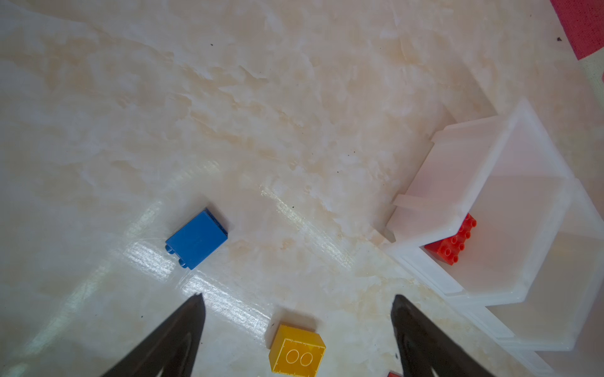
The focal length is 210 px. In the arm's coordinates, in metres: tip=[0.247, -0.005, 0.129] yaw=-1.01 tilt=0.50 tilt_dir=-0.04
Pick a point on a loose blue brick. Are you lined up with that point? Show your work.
Loose blue brick: at (197, 239)
Where the gripper would land: (260, 232)
Error right in the picture ≈ -0.055 m
Error up in the picture ≈ 0.003 m
Picture right, in the arm's axes = (cos(yaw), sin(yaw)) = (cos(-1.01), sin(-1.01)) = (0.532, -0.847)
Picture up, in the arm's axes = (-sin(yaw), cos(yaw)) = (0.847, 0.532)
Move = error right × picture right + error up × picture up = -0.055 × (0.532, -0.847) + 0.003 × (0.847, 0.532) = (-0.027, 0.048) m
New position = tip + move = (0.247, -0.005) + (-0.027, 0.048) = (0.220, 0.043) m
Length of the move = √((-0.027)² + 0.048²) = 0.055 m
Lined up (within 0.02 m)? 0.055 ≥ 0.02, so no
